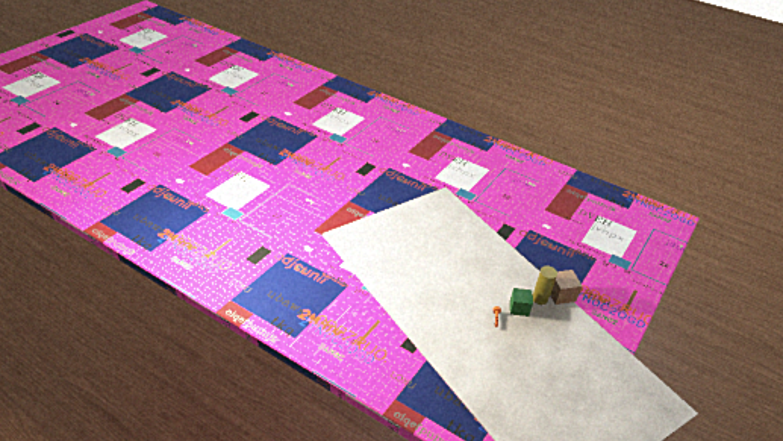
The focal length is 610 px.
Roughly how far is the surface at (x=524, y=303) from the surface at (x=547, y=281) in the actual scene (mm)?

55 millimeters

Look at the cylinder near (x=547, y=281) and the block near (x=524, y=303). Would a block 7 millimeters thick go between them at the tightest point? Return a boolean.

true

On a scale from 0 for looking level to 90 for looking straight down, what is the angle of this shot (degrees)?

40°

